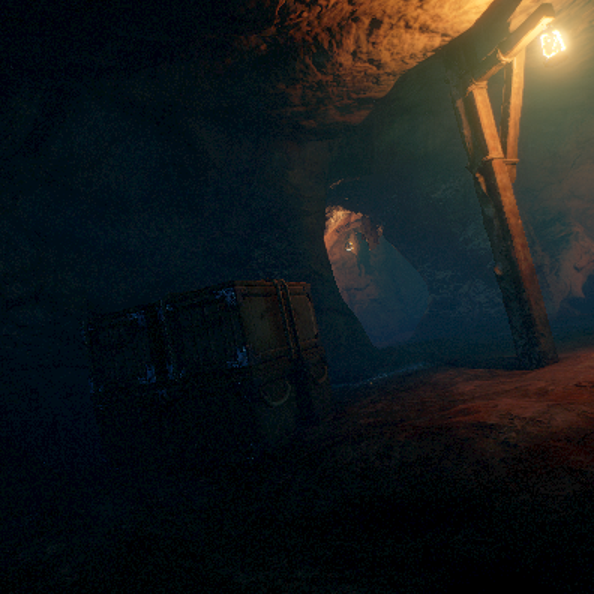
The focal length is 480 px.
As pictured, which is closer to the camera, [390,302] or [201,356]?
[201,356]

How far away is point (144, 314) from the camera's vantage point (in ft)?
16.2

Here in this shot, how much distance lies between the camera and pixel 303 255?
9867 millimetres

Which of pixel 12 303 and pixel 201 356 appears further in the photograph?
pixel 12 303

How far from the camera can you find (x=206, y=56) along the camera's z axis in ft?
21.8

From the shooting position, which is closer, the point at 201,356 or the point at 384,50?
the point at 201,356

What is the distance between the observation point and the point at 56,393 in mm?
6992

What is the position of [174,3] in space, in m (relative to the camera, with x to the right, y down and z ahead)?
(-1.30, -3.10, 4.97)

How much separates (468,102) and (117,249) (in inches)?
244

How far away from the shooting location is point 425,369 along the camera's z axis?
27.8ft

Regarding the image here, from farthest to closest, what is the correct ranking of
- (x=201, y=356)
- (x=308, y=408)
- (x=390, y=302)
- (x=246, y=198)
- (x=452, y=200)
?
(x=390, y=302)
(x=452, y=200)
(x=246, y=198)
(x=308, y=408)
(x=201, y=356)

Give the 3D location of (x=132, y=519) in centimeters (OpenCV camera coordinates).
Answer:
(-120, 163, 343)

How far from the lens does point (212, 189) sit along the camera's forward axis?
9.21 metres

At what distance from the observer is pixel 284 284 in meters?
5.60

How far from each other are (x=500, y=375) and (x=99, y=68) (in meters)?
6.93

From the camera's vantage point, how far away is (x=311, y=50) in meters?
6.55

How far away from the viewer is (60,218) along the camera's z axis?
26.0 ft

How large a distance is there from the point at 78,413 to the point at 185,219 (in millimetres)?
4088

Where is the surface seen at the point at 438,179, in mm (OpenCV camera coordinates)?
(3738, -3135, 13126)

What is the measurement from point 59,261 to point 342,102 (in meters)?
5.36

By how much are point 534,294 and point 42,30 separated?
22.9ft

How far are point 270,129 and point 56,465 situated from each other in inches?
258

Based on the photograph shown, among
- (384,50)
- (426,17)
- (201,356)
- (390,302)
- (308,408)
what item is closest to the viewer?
(201,356)
